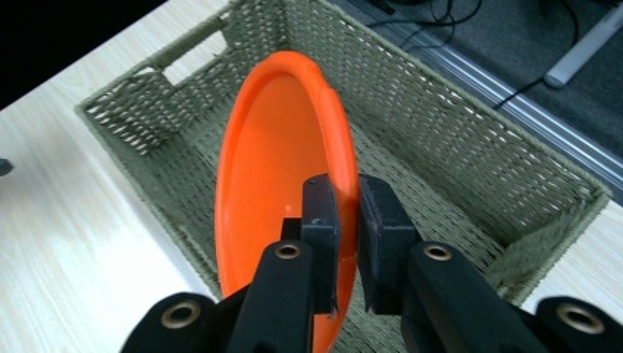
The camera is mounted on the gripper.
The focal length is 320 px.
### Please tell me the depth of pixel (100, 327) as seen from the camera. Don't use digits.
three hundred forty millimetres

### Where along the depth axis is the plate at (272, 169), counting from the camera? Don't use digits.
two hundred two millimetres

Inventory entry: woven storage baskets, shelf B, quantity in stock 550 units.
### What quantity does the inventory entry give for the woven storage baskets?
550 units

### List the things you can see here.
An orange dish, a woven basket, black gripper fingers, a pale wood-look surface and some dark cables.

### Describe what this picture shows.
A black gripper holds an orange dish on its edge over a woven grey-green basket on a pale surface.

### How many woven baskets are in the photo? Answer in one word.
One

